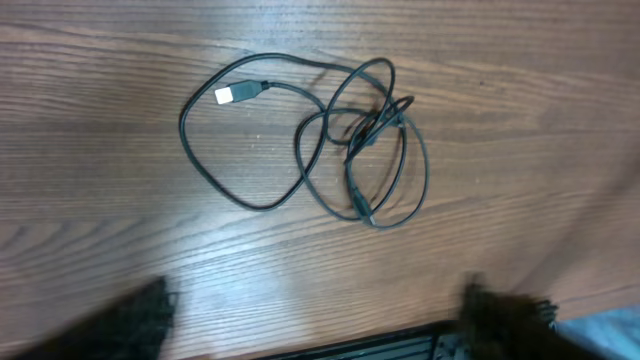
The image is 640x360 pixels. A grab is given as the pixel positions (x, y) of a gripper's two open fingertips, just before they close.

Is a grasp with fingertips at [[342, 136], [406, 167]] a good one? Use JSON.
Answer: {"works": true}

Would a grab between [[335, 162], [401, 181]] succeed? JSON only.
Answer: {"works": true}

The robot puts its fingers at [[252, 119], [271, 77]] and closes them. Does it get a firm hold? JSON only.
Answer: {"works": false, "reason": "slips"}

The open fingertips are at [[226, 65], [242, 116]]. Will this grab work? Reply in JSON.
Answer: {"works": true}

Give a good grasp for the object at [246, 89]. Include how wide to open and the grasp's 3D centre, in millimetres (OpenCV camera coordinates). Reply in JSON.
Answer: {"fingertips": [[237, 67], [250, 109]], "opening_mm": 38, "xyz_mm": [-70, -83, 294]}

